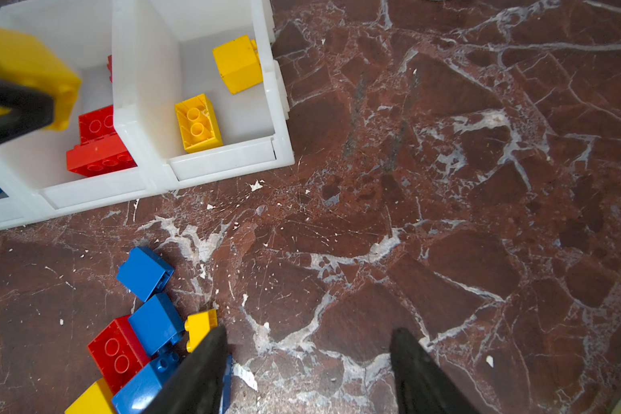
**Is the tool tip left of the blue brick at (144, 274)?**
nope

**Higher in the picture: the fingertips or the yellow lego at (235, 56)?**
the yellow lego at (235, 56)

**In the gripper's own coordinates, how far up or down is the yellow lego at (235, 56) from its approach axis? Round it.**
up 7 centimeters

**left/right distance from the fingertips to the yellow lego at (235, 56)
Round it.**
left 6 centimeters

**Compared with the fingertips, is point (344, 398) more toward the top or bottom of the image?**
bottom

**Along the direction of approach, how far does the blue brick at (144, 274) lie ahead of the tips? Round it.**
13 centimeters

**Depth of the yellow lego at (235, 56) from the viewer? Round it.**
27 centimeters

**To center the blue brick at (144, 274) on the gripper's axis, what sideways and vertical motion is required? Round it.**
left 14 centimeters; down 9 centimeters

